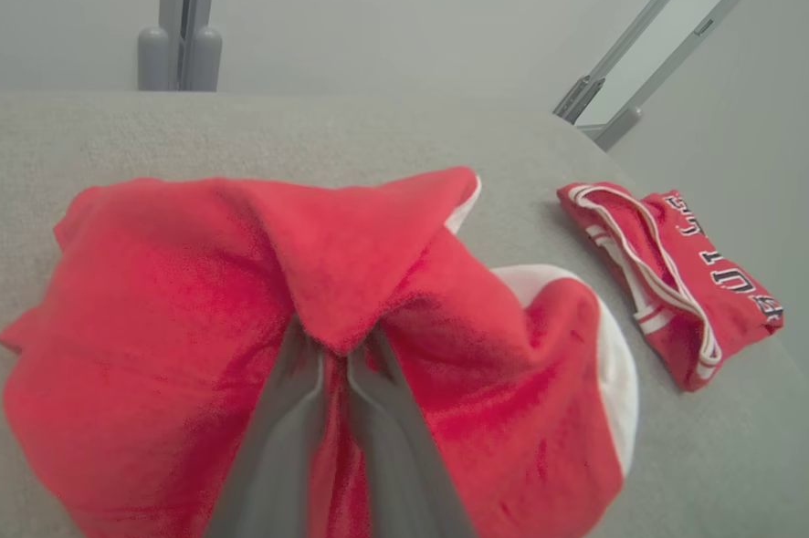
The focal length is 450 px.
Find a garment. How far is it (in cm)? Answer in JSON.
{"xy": [682, 261], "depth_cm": 36.2}
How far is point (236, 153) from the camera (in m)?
0.273
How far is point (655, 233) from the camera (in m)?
0.341
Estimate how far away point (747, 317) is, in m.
0.328
